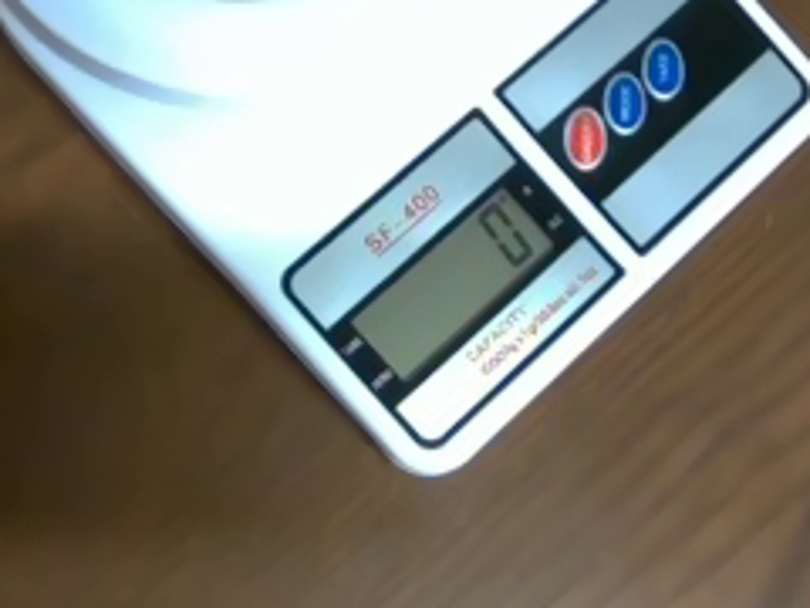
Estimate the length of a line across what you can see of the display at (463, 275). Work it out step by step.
Physical size ≈ 5.0 cm
Endpoints: (379, 350), (528, 218)
Size in pixels = √((528 − 379)² + (350 − 218)²) = 199 px
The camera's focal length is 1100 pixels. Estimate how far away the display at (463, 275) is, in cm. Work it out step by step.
Depth = focal length × physical size / size in pixels = 1100 × 5.0 / 199 = 27.6 cm
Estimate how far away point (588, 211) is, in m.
0.27
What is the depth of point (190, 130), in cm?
26.7
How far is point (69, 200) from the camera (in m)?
0.29
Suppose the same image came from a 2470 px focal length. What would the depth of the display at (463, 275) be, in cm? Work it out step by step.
Depth = focal length × physical size / size in pixels = 2470 × 5.0 / 199 = 62.1 cm
